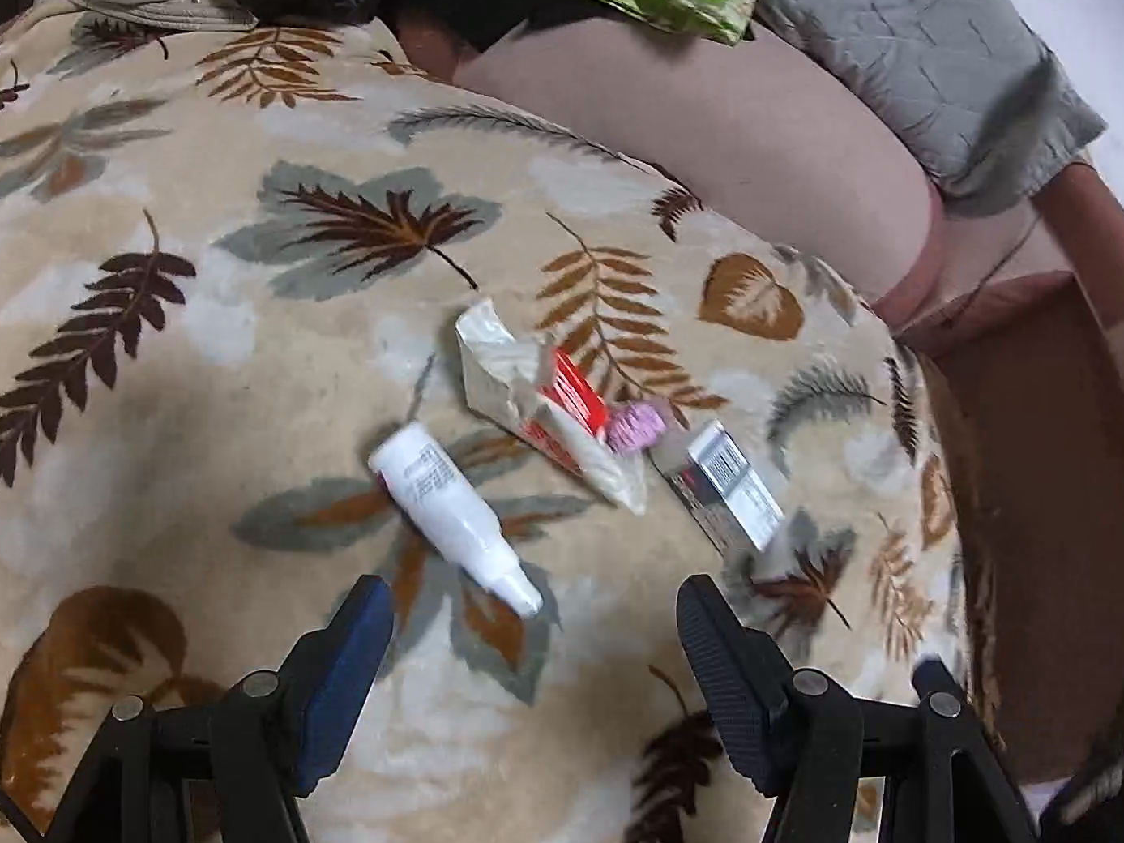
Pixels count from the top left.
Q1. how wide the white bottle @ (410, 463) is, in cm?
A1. 2.9cm.

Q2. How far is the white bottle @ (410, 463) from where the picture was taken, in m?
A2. 0.200m.

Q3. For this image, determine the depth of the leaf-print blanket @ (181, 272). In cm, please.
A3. 19.8cm.

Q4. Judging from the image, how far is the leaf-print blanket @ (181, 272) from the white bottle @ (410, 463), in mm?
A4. 165mm.

